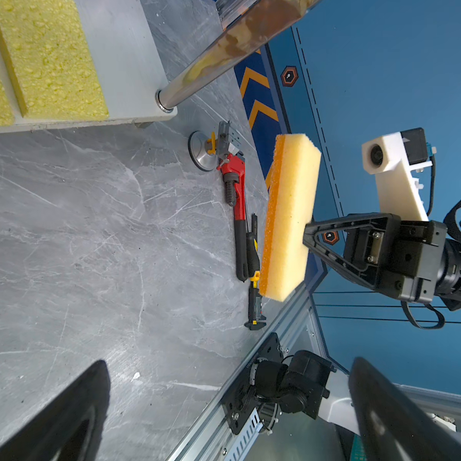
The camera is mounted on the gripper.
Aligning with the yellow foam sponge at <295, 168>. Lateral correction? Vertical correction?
The alignment correction needed for the yellow foam sponge at <295, 168> in the tool frame is 4.8 cm to the right and 3.9 cm up.
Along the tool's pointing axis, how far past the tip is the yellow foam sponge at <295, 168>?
The fingertips would draw even with the yellow foam sponge at <295, 168> after a forward move of 12.0 cm.
